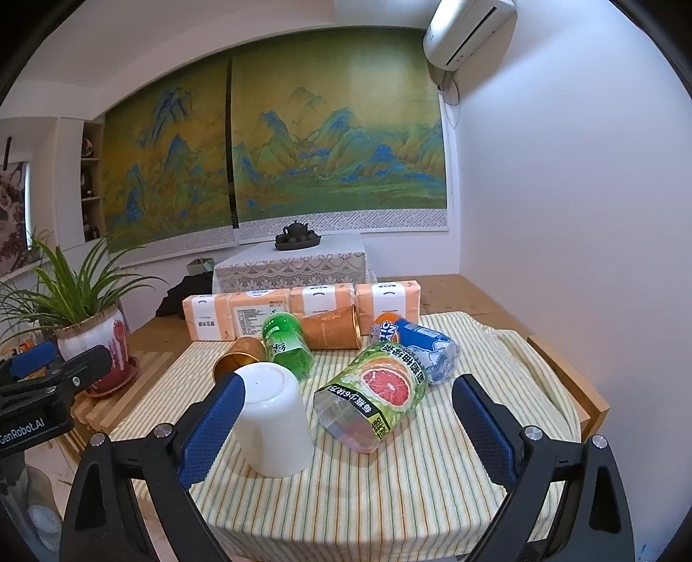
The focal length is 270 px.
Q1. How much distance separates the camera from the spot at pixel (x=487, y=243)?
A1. 55.0 in.

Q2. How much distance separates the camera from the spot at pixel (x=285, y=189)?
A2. 66.3 in.

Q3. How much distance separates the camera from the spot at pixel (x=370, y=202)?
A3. 67.7 in.

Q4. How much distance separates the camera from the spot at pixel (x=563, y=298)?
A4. 30.9 in.

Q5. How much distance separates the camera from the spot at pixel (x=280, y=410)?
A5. 7.7 in.

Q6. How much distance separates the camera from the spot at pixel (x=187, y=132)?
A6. 57.8 in.

